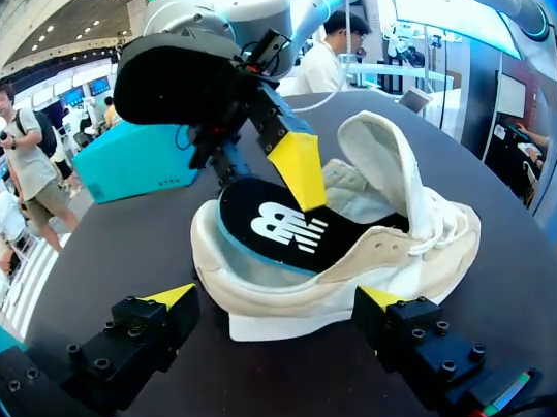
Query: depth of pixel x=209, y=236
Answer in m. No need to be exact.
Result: 0.13 metres
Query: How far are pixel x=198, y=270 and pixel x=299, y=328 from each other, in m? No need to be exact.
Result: 0.09 metres
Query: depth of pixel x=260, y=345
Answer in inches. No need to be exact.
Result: 7 inches
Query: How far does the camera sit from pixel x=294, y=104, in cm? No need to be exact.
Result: 74 centimetres
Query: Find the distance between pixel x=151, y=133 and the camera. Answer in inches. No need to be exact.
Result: 13 inches
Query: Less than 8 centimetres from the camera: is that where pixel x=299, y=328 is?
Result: no
